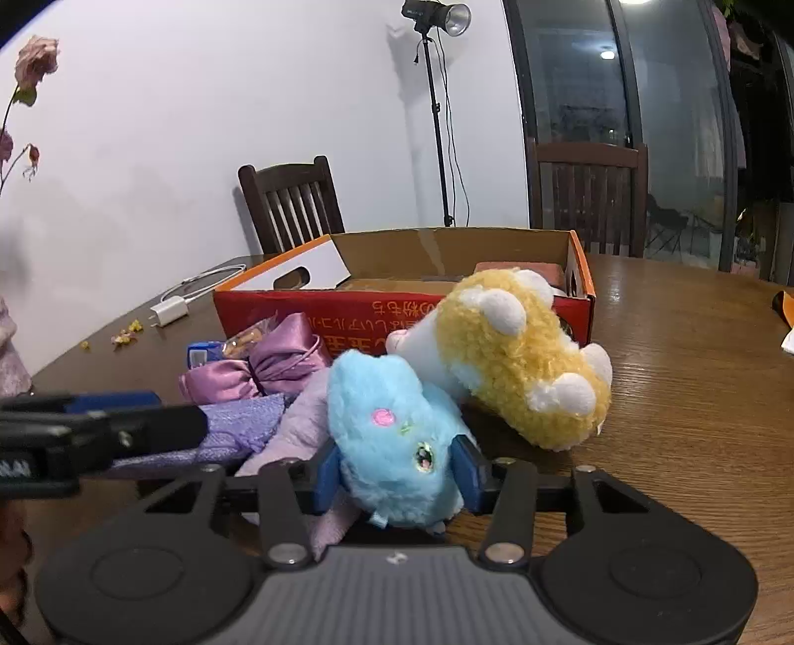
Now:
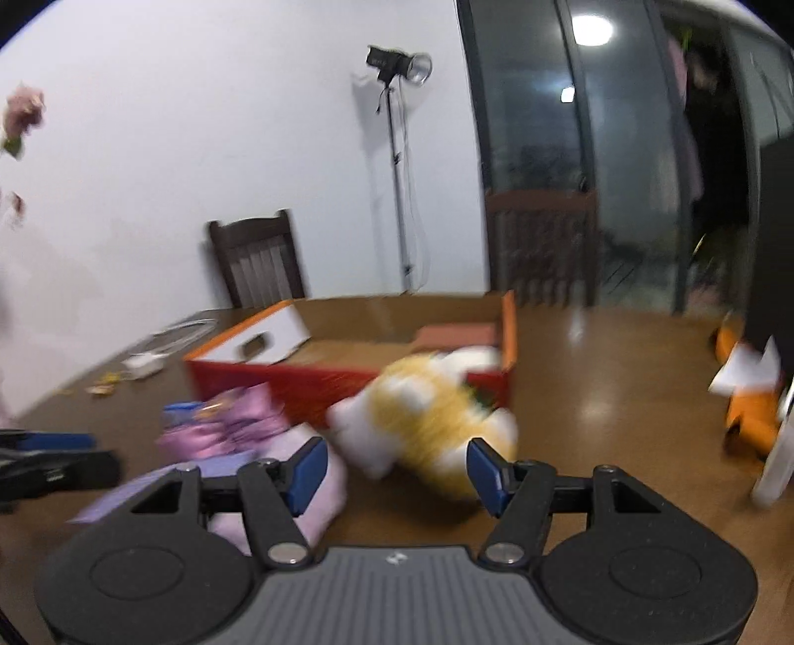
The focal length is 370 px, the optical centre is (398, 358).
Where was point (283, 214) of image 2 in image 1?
[319, 160]
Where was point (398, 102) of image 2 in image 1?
[437, 53]
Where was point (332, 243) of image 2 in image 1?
[369, 193]
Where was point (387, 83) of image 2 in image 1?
[425, 34]
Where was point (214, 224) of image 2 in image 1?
[247, 168]
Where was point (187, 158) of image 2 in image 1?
[217, 104]
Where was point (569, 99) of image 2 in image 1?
[612, 58]
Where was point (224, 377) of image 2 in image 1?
[256, 308]
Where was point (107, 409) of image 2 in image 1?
[127, 356]
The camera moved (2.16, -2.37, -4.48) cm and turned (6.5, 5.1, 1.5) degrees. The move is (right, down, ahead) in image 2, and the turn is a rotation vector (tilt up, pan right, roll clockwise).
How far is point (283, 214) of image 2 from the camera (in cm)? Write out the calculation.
Same point in image 1: (319, 160)
Lens distortion: too large to triangulate
Depth ≈ 118.0 cm
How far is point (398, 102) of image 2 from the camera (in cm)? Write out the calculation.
Same point in image 1: (437, 53)
Lens distortion: too large to triangulate
Depth ≈ 156.9 cm
